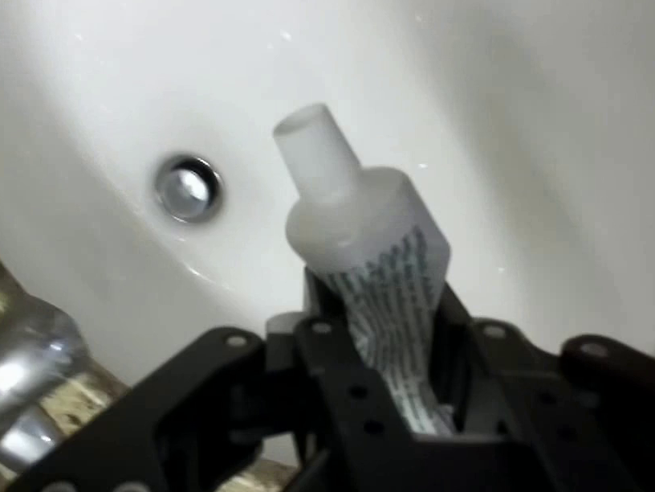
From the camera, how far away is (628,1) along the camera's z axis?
8.44 inches

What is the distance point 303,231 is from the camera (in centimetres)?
14.6

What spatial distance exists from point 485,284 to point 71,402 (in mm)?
237

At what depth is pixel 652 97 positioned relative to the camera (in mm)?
228

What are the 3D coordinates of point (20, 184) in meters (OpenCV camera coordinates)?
(-0.171, -0.034, 0.313)

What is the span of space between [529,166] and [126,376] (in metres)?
0.243

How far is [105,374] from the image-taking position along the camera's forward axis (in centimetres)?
33.1

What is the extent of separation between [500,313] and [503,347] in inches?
6.65

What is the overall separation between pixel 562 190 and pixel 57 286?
26.2 centimetres

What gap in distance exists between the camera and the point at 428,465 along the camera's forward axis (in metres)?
0.083

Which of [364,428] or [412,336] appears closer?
[364,428]

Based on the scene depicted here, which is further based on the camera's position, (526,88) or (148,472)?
(526,88)

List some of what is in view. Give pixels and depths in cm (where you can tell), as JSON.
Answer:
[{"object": "drain", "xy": [188, 189]}, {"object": "sink", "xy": [571, 66], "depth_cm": 23.0}, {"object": "white tube", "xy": [378, 247], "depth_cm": 14.2}]

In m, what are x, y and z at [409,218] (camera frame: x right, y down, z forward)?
(0.019, -0.007, 0.144)

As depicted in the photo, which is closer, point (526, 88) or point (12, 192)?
point (526, 88)

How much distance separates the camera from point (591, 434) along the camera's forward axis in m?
0.094

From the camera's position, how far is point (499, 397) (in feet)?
0.368

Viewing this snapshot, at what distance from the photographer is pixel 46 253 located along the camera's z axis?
0.320 meters
